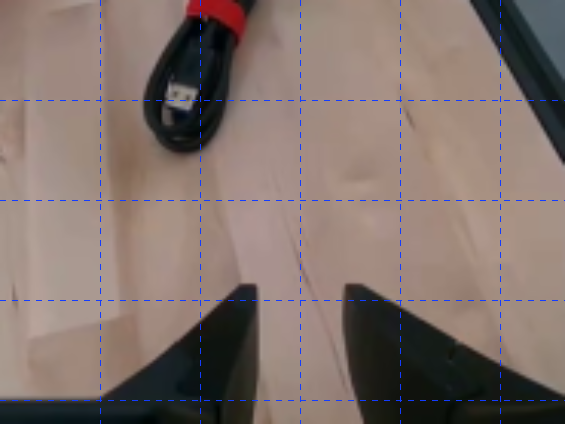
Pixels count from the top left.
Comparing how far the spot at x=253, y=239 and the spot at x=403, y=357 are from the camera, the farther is the spot at x=253, y=239.
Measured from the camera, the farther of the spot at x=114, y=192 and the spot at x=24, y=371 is the spot at x=114, y=192.
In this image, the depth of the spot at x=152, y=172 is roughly 222 mm.
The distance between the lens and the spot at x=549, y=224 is 203 mm.
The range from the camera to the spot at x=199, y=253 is 204 mm.
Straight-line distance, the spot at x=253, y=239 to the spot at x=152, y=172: 60 mm.
